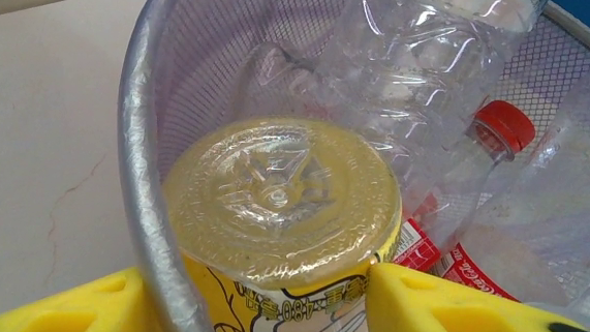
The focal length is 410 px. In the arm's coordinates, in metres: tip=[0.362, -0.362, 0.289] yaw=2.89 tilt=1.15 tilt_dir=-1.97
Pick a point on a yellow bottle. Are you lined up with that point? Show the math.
Yellow bottle: pixel (279, 206)
Spot straight below the gripper: (266, 285)
Gap right in the picture ≈ 0.002 m
Gap up in the picture ≈ 0.018 m
Picture right, in the arm's axes = (cos(yaw), sin(yaw)) = (cos(2.89), sin(2.89)) = (-0.969, 0.249)
Picture up, in the arm's axes = (-sin(yaw), cos(yaw)) = (-0.249, -0.969)
Move = gap right · picture right + gap up · picture up = 0.002 · (-0.969, 0.249) + 0.018 · (-0.249, -0.969) = (-0.006, -0.017) m
Goal = tip + move = (0.362, -0.362) + (-0.006, -0.017) = (0.356, -0.379) m
Length of the move = √((-0.006)² + (-0.017)²) = 0.018 m
Lined up (within 0.02 m)? 0.018 < 0.02, so yes
